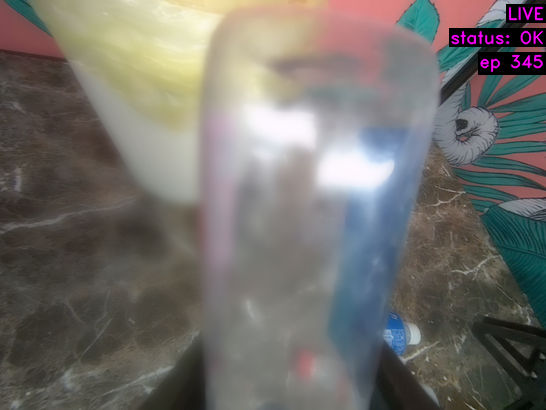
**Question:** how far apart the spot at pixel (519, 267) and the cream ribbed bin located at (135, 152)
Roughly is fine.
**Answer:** 0.91 m

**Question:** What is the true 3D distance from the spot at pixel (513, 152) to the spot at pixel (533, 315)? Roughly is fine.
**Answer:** 0.38 m

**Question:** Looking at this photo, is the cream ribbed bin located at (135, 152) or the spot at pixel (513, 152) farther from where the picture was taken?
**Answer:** the spot at pixel (513, 152)

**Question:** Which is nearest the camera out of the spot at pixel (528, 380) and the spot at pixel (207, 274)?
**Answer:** the spot at pixel (207, 274)

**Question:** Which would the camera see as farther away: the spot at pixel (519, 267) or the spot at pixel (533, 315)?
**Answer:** the spot at pixel (519, 267)

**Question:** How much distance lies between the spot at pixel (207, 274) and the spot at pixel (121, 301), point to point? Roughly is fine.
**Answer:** 0.31 m

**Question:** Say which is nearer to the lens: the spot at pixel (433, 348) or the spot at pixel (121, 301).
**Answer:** the spot at pixel (121, 301)

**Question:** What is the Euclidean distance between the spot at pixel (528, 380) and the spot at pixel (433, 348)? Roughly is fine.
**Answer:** 0.18 m

